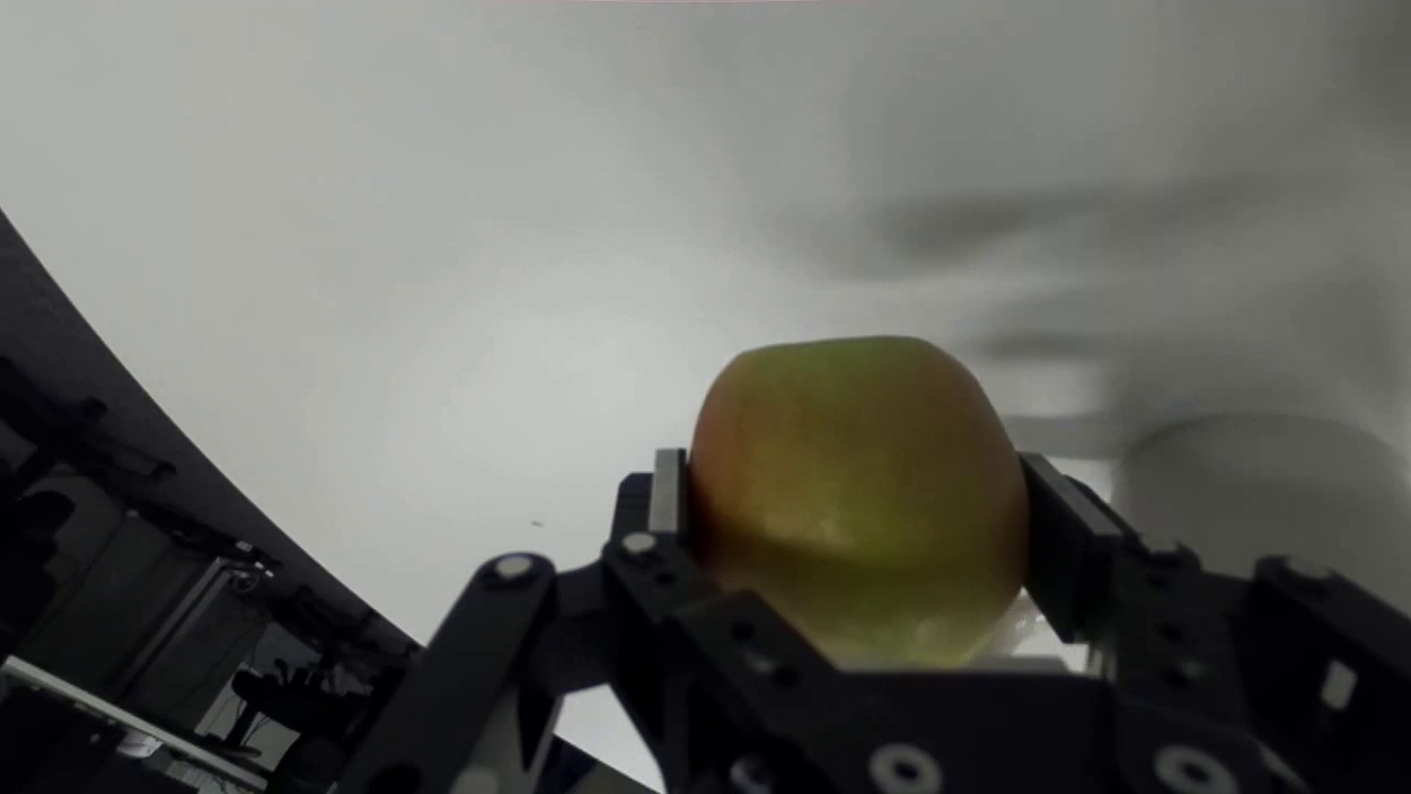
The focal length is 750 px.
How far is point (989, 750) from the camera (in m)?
0.08
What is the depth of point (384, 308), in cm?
26.6
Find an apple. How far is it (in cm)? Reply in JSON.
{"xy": [854, 431], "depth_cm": 13.4}
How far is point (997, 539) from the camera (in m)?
0.14
